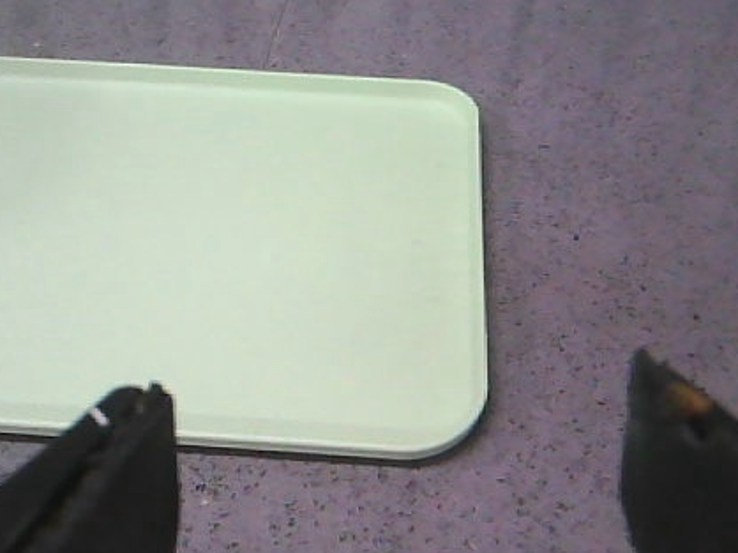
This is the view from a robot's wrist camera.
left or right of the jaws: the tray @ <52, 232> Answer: My answer: left.
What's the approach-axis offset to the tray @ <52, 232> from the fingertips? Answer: 0.300 m in the pointing direction.
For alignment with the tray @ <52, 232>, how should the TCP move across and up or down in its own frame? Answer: You'd move 0.166 m to the left and 0.094 m down.
